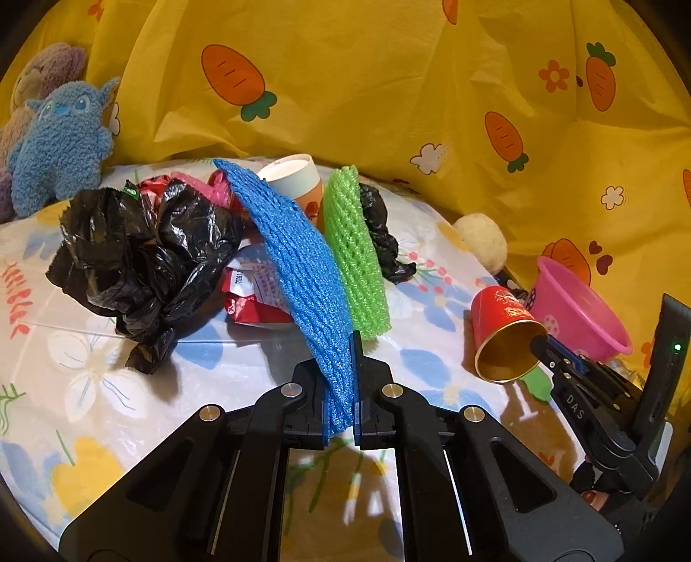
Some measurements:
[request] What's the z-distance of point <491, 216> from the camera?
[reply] Approx. 23.3 in.
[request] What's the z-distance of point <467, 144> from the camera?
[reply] Approx. 18.0 in.
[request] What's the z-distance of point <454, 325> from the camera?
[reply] Approx. 10.0 in.
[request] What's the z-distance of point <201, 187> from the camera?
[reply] Approx. 8.7 in.
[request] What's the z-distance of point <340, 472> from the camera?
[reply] Approx. 4.7 in.
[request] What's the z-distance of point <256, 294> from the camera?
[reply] Approx. 6.1 in.
